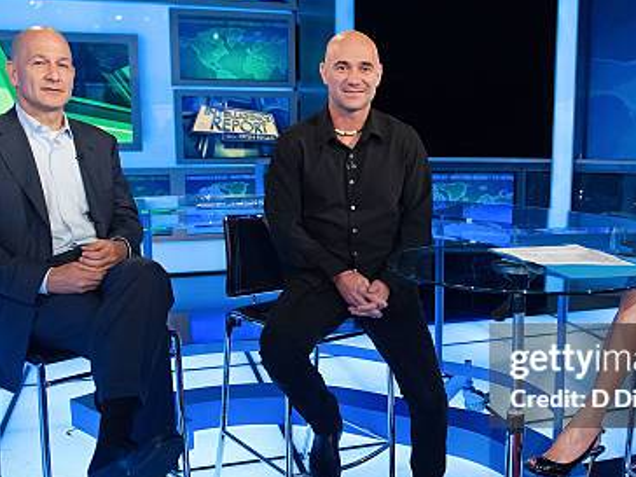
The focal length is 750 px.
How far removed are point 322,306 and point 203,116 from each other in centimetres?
392

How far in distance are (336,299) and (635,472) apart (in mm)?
1082

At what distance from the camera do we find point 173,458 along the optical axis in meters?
1.88

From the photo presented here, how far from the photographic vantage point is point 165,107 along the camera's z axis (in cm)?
578

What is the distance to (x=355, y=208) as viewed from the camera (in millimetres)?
2194

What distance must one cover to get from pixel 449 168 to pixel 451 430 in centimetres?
254

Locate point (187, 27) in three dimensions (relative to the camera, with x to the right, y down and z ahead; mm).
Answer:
(-949, -1558, 5698)

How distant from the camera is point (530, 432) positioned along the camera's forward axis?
243 cm

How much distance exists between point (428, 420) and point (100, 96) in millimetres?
4377

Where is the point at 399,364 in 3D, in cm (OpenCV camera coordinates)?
(22, 35, 205)

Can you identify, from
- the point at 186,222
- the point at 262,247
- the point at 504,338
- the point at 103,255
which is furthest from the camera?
the point at 504,338

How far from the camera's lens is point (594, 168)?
4936 mm

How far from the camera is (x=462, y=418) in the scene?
2.56 metres

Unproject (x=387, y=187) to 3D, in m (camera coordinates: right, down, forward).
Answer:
(0.20, -0.15, 2.20)

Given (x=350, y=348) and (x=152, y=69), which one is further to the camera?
(x=152, y=69)

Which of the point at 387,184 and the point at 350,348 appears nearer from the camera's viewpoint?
the point at 387,184

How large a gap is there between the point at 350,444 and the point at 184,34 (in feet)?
12.6

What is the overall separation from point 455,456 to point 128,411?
4.16 feet

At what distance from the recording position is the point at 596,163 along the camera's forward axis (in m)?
4.93

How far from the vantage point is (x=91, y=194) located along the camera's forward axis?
2.13 meters

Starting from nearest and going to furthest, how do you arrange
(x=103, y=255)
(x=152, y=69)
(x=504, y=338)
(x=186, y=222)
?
(x=103, y=255) → (x=186, y=222) → (x=504, y=338) → (x=152, y=69)

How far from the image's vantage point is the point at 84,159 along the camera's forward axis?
2132mm

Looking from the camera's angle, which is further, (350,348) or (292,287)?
(350,348)
